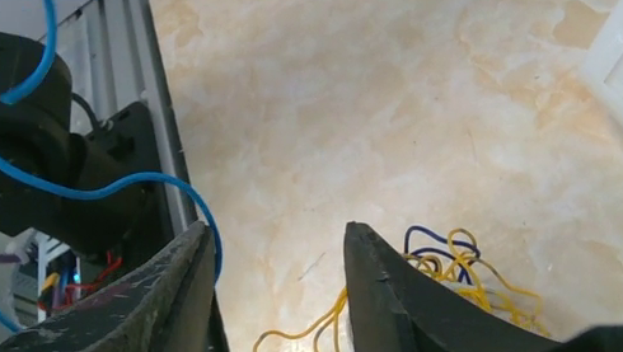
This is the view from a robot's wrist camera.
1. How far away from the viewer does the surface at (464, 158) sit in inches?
11.0
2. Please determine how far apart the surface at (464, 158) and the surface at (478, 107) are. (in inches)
1.2
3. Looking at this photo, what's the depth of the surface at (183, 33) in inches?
18.1
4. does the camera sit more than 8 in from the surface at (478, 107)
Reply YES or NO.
YES
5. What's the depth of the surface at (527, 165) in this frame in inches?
10.3
